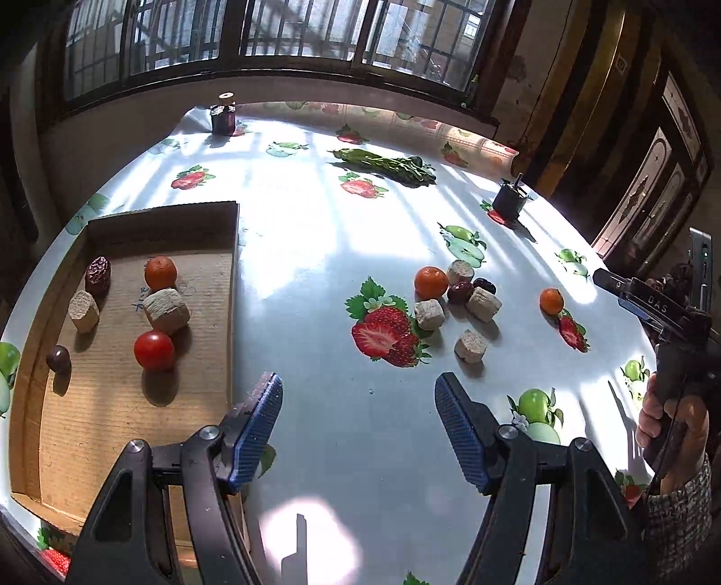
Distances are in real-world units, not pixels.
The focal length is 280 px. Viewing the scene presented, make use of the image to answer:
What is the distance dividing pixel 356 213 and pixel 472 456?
0.30 meters

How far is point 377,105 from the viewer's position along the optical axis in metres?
0.99

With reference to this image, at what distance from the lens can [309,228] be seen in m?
0.29

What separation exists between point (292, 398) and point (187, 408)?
0.07 m

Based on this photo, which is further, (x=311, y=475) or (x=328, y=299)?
(x=328, y=299)

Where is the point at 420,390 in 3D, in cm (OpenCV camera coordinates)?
(4.6, 6.5, 19.6)

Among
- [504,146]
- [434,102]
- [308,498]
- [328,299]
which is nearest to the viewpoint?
[308,498]

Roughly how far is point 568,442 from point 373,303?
0.772 ft

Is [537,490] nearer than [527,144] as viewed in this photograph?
Yes

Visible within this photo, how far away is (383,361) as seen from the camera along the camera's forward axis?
20.6 cm

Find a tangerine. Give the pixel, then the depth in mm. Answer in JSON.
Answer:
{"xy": [160, 272], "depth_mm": 182}

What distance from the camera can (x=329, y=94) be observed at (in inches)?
36.39

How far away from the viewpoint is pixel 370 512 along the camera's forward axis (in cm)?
13.3

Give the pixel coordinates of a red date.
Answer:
[98,276]

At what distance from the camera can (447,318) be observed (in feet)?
0.82

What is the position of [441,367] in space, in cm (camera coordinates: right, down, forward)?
(6.7, 5.2, 21.3)

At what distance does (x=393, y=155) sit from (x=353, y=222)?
0.30 m

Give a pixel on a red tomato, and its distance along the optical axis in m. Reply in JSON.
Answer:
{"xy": [154, 350], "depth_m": 0.140}

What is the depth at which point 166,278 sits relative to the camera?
0.19 metres

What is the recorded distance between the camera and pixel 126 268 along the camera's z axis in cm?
19.9

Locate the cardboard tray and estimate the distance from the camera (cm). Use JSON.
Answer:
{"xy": [135, 396], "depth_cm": 13.7}
